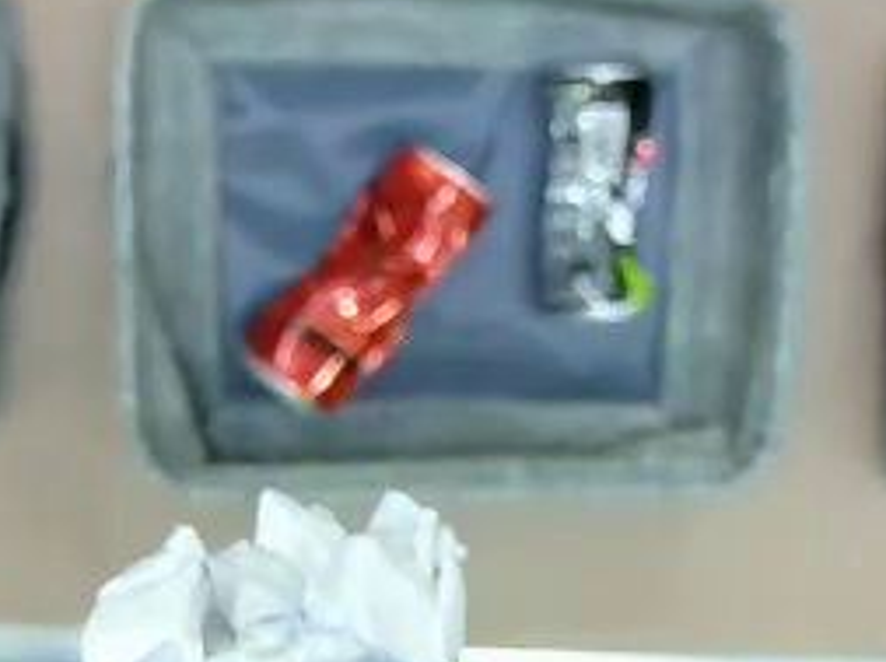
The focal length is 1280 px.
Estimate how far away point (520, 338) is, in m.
0.604
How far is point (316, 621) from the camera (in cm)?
13.8
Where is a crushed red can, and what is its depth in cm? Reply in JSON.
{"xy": [337, 323], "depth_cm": 56.1}
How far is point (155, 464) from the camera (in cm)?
53.4
